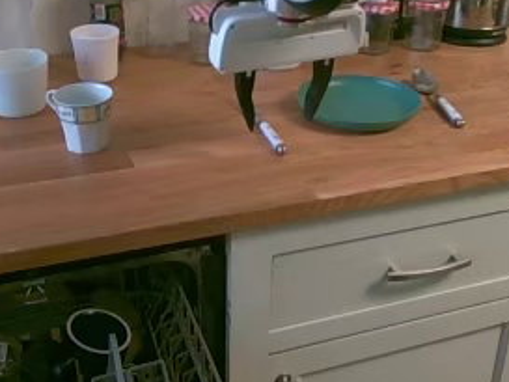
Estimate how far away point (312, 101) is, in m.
0.975
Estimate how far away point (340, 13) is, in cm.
88.9
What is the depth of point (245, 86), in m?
0.920
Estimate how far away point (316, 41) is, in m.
0.912
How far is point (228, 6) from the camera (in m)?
0.859
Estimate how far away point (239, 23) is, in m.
0.860
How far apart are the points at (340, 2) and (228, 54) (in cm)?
20.1
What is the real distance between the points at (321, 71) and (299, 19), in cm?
9.7
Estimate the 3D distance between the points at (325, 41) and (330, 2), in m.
0.211
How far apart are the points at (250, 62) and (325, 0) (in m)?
0.203
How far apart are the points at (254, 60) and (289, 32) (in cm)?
5.4
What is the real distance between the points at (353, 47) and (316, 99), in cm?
8.5
